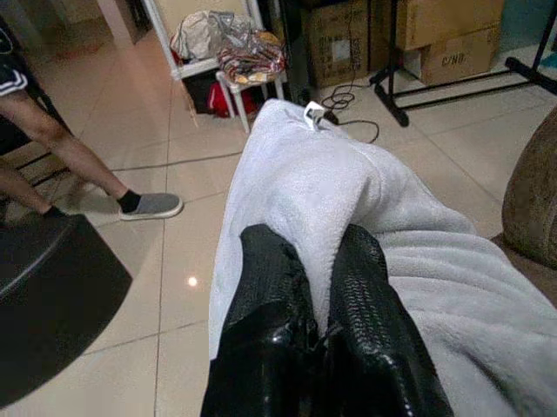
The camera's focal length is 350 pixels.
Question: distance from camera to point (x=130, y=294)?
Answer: I'd say 1132 millimeters.

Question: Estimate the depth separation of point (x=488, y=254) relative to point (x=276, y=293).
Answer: By about 71 millimeters.

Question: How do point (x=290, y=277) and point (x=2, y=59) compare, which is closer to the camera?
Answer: The closer one is point (x=290, y=277).

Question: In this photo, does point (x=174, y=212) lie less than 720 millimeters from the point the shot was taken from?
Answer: no

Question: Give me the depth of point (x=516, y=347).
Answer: Approximately 85 millimeters.

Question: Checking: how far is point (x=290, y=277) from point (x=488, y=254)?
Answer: Close to 103 millimeters.

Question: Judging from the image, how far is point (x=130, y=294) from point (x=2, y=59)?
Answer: Looks like 839 millimeters.

